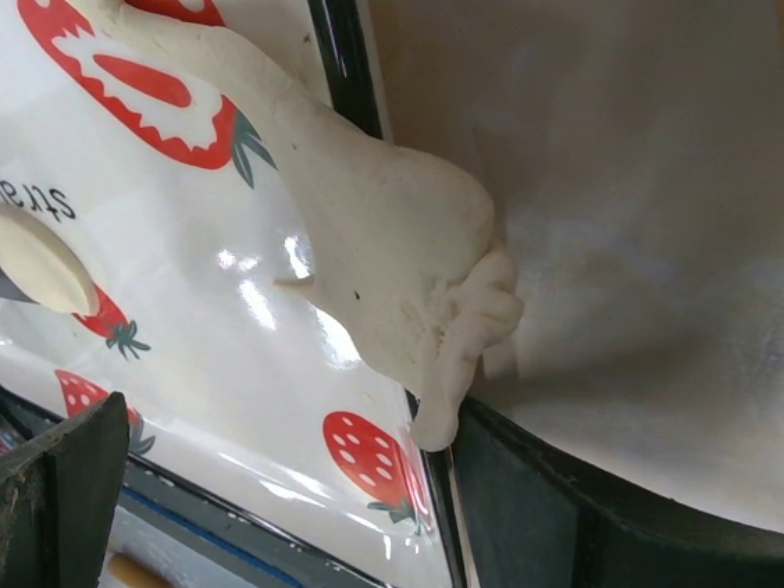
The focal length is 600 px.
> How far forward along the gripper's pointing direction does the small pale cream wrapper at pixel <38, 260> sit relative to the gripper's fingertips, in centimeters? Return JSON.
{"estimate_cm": 8.0}
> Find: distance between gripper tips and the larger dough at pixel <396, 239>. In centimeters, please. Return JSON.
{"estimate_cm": 7.0}
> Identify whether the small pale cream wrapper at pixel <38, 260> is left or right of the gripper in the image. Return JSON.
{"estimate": "left"}
